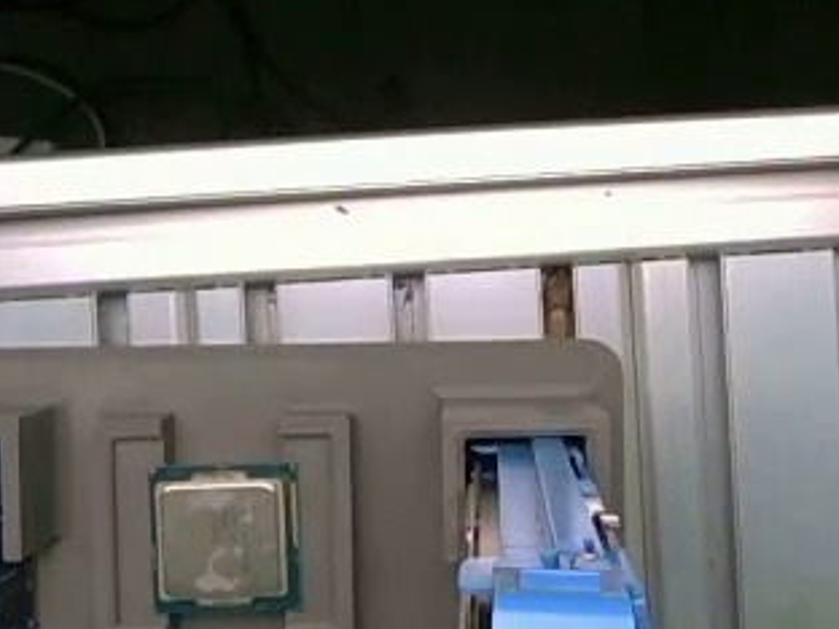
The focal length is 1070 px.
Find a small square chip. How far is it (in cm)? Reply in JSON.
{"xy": [219, 517], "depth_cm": 26.7}
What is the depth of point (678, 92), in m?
1.119
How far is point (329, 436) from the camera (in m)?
0.272
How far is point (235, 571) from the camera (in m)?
0.268
